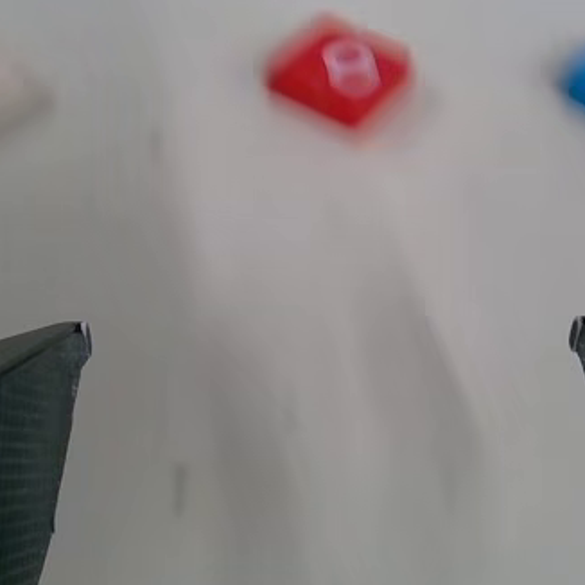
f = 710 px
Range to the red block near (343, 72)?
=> 20.1 centimeters
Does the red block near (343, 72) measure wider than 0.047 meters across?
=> nope
